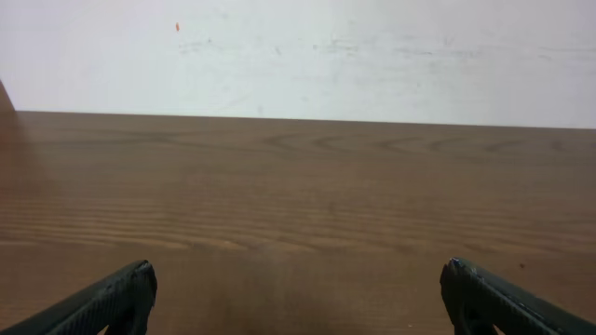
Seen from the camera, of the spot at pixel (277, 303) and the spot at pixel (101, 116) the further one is the spot at pixel (101, 116).
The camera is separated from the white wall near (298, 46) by 54 cm.
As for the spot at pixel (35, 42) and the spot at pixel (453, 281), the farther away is the spot at pixel (35, 42).
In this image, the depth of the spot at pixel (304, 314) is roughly 26 cm.
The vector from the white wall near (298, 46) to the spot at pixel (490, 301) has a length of 54 cm.
